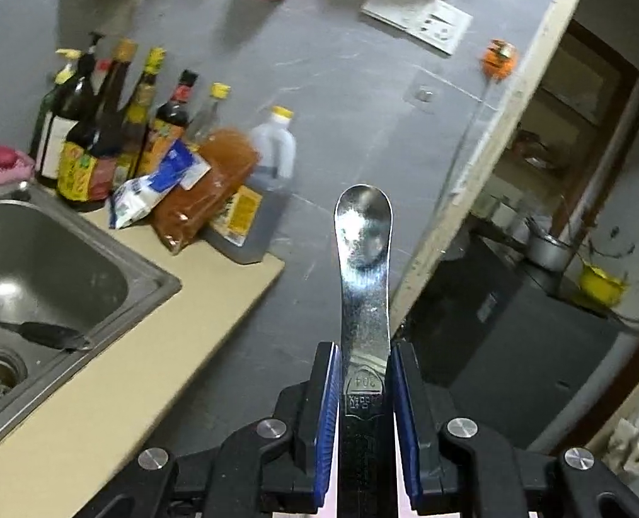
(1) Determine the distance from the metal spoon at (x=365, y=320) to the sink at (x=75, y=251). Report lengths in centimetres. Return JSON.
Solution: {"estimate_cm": 50.3}
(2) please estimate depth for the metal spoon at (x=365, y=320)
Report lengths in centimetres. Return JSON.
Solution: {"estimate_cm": 12.9}
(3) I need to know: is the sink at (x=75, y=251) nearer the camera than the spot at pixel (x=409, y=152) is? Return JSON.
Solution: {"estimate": true}
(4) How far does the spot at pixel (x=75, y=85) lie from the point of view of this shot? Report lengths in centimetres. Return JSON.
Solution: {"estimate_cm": 48.9}
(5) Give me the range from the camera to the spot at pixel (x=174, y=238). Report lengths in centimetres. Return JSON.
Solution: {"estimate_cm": 56.3}
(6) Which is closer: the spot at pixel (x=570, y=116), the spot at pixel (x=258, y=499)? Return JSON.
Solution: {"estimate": "spot at pixel (x=258, y=499)"}
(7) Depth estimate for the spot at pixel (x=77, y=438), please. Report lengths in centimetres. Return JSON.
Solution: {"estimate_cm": 24.1}
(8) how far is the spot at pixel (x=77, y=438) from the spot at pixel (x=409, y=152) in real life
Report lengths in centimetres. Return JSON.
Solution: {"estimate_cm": 60.7}
